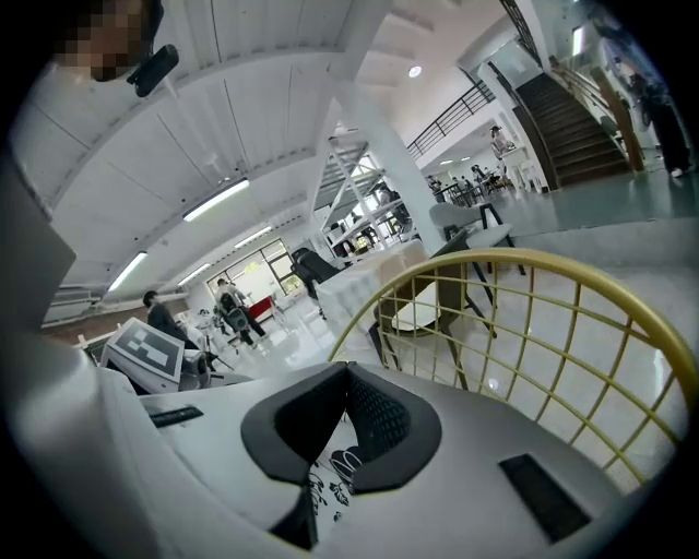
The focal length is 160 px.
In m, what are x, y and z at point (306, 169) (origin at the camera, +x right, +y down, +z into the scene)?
(-0.922, -2.303, 3.026)

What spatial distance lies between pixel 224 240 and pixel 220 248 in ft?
0.905

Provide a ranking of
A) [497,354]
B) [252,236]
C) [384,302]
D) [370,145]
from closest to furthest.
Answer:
[384,302] → [497,354] → [370,145] → [252,236]

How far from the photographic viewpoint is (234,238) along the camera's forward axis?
3570mm

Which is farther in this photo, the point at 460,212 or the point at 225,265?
the point at 225,265

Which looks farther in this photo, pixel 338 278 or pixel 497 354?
pixel 338 278

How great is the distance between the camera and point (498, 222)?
3.064 ft

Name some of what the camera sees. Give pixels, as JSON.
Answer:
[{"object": "cushion", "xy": [324, 486]}, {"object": "gold wire chair", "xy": [534, 318]}]

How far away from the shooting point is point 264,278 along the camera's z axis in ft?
13.543

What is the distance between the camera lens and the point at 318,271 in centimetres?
170.8

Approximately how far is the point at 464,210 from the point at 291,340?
2611 millimetres

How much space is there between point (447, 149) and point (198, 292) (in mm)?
9729

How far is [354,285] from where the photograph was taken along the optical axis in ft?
2.477

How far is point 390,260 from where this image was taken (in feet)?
2.662

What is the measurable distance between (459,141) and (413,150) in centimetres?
214.3

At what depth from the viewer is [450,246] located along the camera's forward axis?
437 millimetres

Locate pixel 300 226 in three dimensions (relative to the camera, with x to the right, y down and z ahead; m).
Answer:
(-1.372, -1.472, 4.354)

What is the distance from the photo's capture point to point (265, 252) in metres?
4.130
